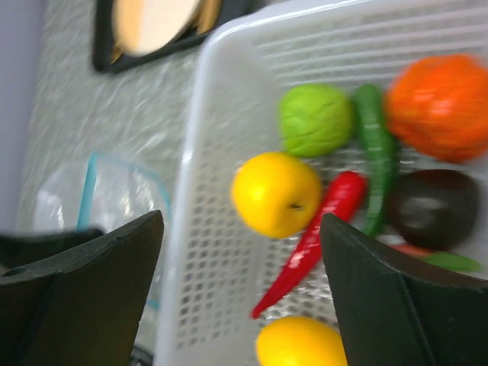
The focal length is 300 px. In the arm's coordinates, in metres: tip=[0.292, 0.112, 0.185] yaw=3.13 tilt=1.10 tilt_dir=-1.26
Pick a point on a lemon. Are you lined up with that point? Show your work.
Lemon: at (293, 341)
Where the gripper would land if lowered straight down: (340, 219)
Offset right in the image ≈ -0.025 m
Offset up in the image ≈ -0.100 m
Image right, in the arm's axes = (cos(yaw), sin(yaw)) = (cos(3.13), sin(3.13)) = (-1.000, 0.012)
Image up, in the arm's axes = (-sin(yaw), cos(yaw)) = (-0.012, -1.000)
Move = offset right * image right + offset up * image up = -0.025 * (-1.000, 0.012) + (-0.100) * (-0.012, -1.000) = (0.026, 0.100) m
Goal = tip + move = (0.292, 0.112) + (0.026, 0.100) = (0.318, 0.212) m
Distance to move = sqrt(0.026^2 + 0.100^2) = 0.103 m
Lined up (within 0.02 m)? 0.103 >= 0.02, so no
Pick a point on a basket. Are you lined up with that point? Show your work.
Basket: at (349, 43)
Where the gripper would land if lowered straight down: (340, 219)
Offset right in the image ≈ 0.033 m
Offset up in the image ≈ 0.137 m
Image right, in the arm's axes = (cos(yaw), sin(yaw)) = (cos(3.13), sin(3.13)) = (-1.000, 0.012)
Image up, in the arm's axes = (-sin(yaw), cos(yaw)) = (-0.012, -1.000)
Move = offset right * image right + offset up * image up = 0.033 * (-1.000, 0.012) + 0.137 * (-0.012, -1.000) = (-0.035, -0.137) m
Goal = tip + move = (0.292, 0.112) + (-0.035, -0.137) = (0.257, -0.025) m
Distance to move = sqrt((-0.035)^2 + (-0.137)^2) = 0.141 m
Lined up (within 0.02 m)? 0.141 >= 0.02, so no
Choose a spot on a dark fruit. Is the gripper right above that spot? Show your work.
Dark fruit: at (432, 205)
Where the gripper would land if lowered straight down: (340, 219)
Offset right in the image ≈ 0.081 m
Offset up in the image ≈ 0.008 m
Image right, in the arm's axes = (cos(yaw), sin(yaw)) = (cos(3.13), sin(3.13)) = (-1.000, 0.012)
Image up, in the arm's axes = (-sin(yaw), cos(yaw)) = (-0.012, -1.000)
Move = offset right * image right + offset up * image up = 0.081 * (-1.000, 0.012) + 0.008 * (-0.012, -1.000) = (-0.081, -0.007) m
Goal = tip + move = (0.292, 0.112) + (-0.081, -0.007) = (0.211, 0.105) m
Distance to move = sqrt((-0.081)^2 + (-0.007)^2) = 0.081 m
Lined up (within 0.02 m)? 0.081 >= 0.02, so no
